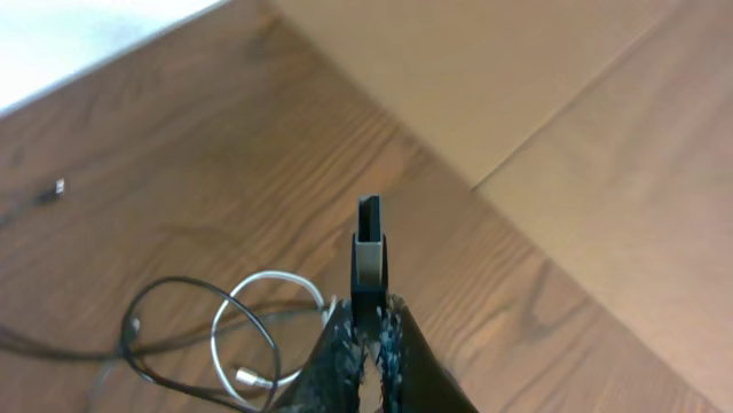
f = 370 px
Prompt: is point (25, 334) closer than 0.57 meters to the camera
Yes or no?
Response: yes

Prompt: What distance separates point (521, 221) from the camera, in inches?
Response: It's 17.5 inches away.

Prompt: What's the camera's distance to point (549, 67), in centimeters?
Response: About 41.4 centimeters from the camera.

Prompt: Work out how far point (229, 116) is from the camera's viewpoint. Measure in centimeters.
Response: That's 43.4 centimeters.

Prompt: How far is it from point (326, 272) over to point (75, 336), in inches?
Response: My estimate is 9.1 inches.

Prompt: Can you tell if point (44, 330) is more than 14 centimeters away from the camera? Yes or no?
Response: yes

